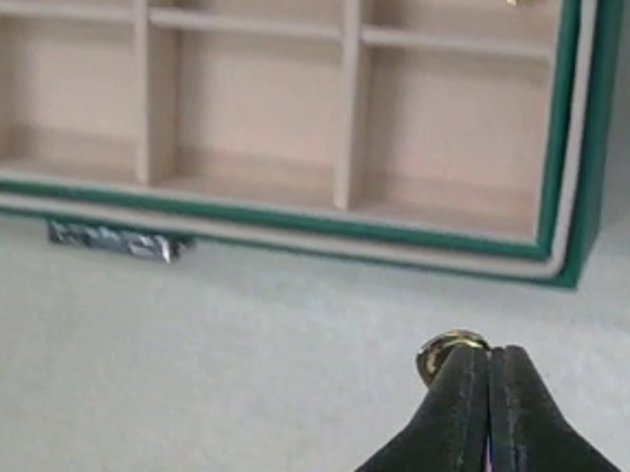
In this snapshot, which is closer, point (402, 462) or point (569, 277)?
point (402, 462)

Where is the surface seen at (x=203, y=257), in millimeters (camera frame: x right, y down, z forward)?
(-33, 7, 302)

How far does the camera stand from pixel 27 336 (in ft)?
1.084

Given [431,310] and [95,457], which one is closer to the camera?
[431,310]

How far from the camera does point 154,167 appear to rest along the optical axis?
238mm

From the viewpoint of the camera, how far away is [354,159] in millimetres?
221

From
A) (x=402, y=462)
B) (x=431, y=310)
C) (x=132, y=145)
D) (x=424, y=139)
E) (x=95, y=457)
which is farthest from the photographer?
(x=95, y=457)

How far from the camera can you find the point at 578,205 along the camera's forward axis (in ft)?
0.661

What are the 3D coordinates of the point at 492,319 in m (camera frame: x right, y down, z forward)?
(0.052, 0.024, 0.273)

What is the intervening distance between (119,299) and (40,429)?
0.189 feet

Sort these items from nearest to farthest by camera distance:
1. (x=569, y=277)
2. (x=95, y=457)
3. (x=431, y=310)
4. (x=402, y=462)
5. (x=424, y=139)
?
(x=402, y=462) → (x=569, y=277) → (x=424, y=139) → (x=431, y=310) → (x=95, y=457)

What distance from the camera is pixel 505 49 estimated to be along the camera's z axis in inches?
7.97

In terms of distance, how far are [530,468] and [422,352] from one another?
0.631 feet

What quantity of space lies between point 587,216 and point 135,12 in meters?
0.111

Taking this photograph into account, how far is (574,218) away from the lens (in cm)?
20.2

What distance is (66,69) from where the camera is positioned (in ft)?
0.828

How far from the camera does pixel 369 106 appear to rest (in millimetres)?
228

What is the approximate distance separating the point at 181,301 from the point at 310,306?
1.66 inches

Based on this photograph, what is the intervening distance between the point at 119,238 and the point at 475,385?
0.464ft

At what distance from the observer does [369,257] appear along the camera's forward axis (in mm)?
216

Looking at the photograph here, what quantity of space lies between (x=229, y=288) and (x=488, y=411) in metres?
0.196

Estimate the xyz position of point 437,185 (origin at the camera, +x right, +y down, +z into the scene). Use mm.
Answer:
(30, -12, 228)

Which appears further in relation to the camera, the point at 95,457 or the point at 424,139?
the point at 95,457
